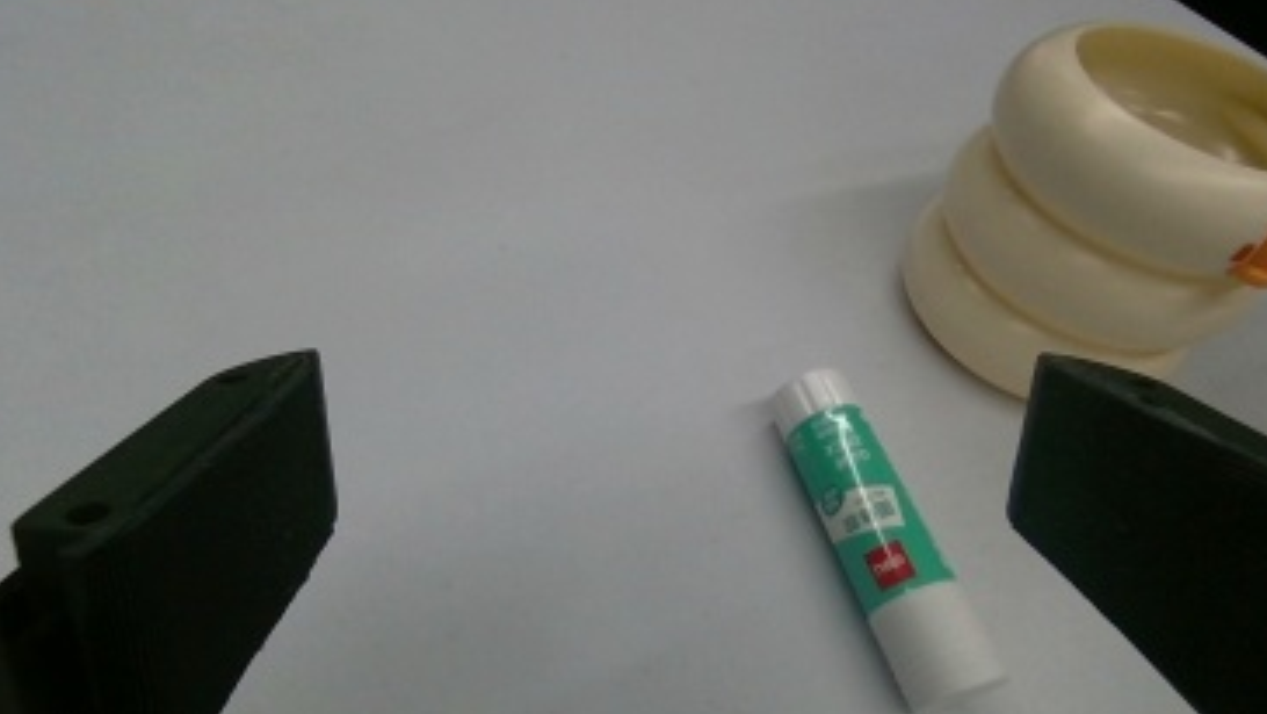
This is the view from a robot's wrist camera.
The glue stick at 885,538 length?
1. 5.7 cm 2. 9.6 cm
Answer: 2.
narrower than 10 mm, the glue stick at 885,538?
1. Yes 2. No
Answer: 2.
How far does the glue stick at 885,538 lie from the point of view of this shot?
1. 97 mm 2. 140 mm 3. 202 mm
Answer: 3.
